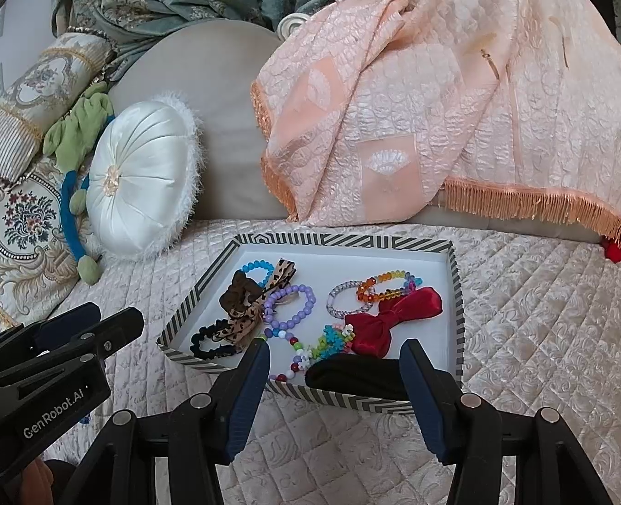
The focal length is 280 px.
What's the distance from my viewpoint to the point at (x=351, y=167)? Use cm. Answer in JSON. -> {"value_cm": 45.2}
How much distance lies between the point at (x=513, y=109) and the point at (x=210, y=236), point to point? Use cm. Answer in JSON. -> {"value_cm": 59.4}
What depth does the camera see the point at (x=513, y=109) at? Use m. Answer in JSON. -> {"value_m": 0.292}
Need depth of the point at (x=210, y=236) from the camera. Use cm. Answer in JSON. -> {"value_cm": 56.8}
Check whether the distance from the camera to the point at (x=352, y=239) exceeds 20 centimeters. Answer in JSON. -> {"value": true}
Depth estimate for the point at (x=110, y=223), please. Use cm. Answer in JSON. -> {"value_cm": 50.8}
